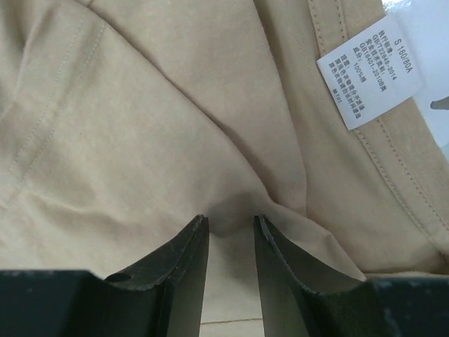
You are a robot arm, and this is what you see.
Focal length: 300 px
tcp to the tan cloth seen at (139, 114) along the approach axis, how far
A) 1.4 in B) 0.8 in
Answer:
A)
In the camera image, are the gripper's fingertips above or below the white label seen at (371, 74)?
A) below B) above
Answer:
A)
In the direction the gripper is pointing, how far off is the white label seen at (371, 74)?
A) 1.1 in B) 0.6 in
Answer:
A)
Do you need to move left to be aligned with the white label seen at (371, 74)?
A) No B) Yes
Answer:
A)
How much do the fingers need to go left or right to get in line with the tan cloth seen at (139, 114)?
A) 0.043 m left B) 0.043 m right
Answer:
A)
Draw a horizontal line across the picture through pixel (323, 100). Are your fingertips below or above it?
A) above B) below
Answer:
B)
